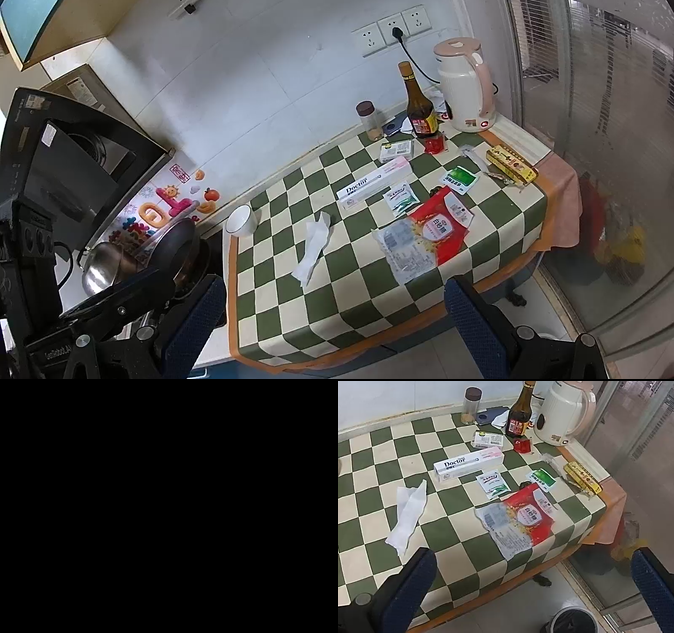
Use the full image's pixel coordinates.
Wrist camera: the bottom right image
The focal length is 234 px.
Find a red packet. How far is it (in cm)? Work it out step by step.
Pixel: (531, 517)
Edge pixels: (507, 498), (535, 545)
Size in pixels = sqrt((535 - 507)^2 + (545 - 498)^2) = 55 px
Actual size: about 14.4 cm
Distance = focal length * actual size / size in pixels = 234 * 14.4 / 55 = 61.3 cm
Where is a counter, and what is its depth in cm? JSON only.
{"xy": [350, 500], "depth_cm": 47.2}
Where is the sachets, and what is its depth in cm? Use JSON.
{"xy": [493, 484], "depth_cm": 65.0}
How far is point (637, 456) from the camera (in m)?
0.843
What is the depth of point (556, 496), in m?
0.687
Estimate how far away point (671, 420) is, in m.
0.685
